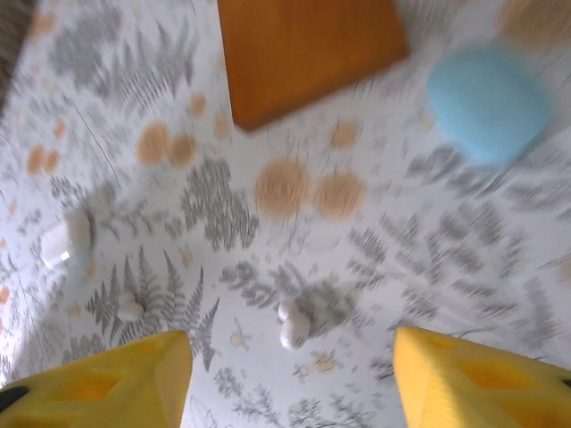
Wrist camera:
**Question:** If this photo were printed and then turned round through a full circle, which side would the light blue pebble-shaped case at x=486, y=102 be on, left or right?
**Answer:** right

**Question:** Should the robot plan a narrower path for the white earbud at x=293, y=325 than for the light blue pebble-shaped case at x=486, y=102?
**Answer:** yes

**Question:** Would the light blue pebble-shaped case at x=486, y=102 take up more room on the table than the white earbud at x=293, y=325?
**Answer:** yes

